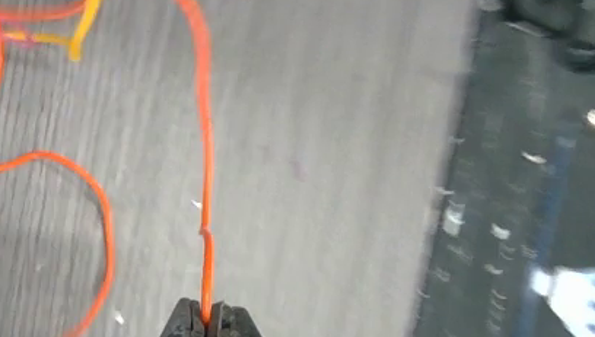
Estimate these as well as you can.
Question: Give me the depth of point (114, 216). (Unit: m) Just the number.
Answer: 0.214

Question: Give me the depth of point (439, 241). (Unit: m) Just the number.
Answer: 0.281

Question: Give me the depth of point (582, 200). (Unit: m) Just the number.
Answer: 0.318

Question: Give me the depth of point (444, 64). (Unit: m) Just the number.
Answer: 0.281

Question: Give me the depth of point (525, 231). (Unit: m) Just the number.
Answer: 0.303

Question: Give me the depth of point (594, 29). (Unit: m) Just the number.
Answer: 0.311

